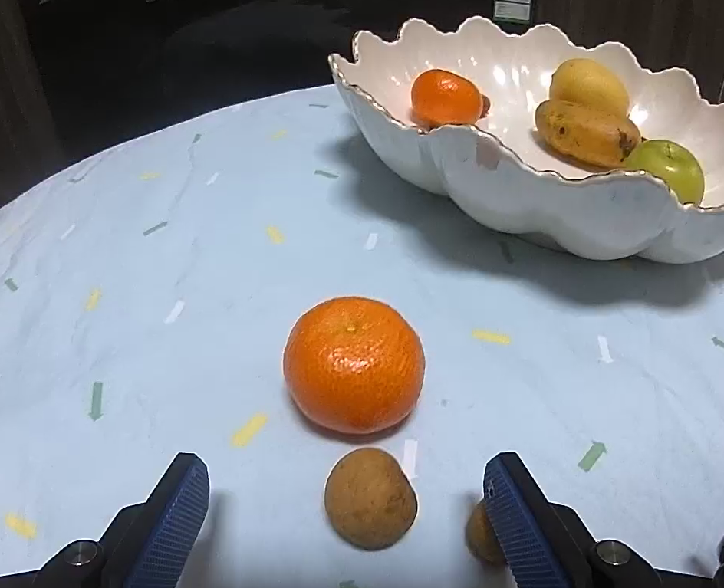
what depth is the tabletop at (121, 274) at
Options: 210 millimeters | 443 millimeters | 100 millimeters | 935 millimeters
210 millimeters
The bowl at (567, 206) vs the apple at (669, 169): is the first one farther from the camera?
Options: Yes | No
No
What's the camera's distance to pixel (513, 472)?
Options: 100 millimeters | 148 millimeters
100 millimeters
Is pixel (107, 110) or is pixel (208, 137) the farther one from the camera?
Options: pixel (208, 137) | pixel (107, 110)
pixel (107, 110)
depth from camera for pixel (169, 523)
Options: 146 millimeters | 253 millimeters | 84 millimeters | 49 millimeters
84 millimeters
